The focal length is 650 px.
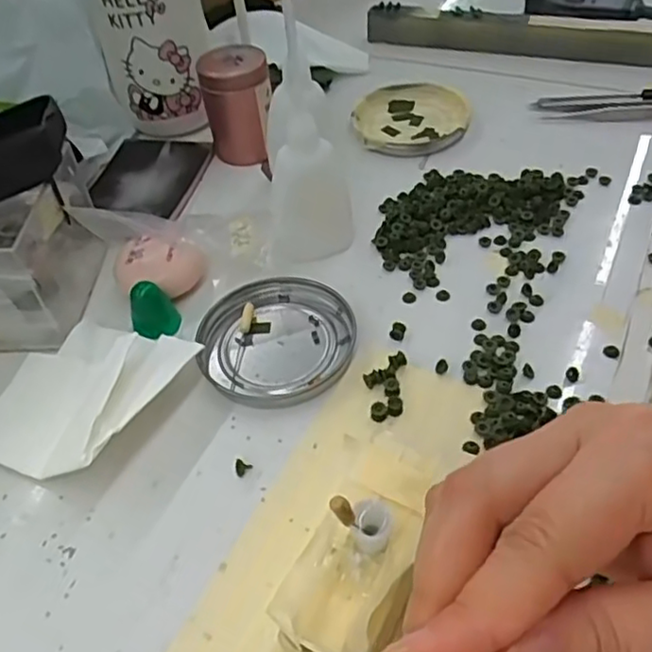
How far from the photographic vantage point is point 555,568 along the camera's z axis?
0.146 metres

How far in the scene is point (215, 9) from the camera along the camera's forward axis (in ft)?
1.487

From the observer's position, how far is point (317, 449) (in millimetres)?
291

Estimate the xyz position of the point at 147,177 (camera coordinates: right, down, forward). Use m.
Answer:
(-0.118, -0.098, 0.433)

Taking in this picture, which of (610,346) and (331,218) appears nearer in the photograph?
(610,346)

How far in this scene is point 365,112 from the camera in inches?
18.33

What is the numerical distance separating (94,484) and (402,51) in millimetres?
420

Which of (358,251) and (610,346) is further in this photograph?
(358,251)

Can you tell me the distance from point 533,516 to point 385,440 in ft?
0.338

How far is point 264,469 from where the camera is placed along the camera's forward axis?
287mm

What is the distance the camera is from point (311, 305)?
0.348 metres

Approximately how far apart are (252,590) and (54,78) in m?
0.373

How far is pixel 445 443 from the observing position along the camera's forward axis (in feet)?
0.937

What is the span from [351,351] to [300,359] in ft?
0.086

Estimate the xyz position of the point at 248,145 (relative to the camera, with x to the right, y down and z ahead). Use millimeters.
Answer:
(-52, -121, 440)

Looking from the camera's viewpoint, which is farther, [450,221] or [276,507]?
[450,221]

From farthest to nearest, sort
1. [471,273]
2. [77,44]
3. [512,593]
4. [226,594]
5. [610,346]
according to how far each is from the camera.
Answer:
1. [77,44]
2. [471,273]
3. [610,346]
4. [226,594]
5. [512,593]

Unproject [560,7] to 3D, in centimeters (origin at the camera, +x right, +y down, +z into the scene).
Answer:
(18.4, -24.9, 51.2)

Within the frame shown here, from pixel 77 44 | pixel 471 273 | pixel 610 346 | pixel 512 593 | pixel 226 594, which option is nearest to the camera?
pixel 512 593

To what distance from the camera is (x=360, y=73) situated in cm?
51.6

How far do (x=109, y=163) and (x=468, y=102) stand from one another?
25.2 cm

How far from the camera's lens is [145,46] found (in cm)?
42.3

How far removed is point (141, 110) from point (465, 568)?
1.318 feet
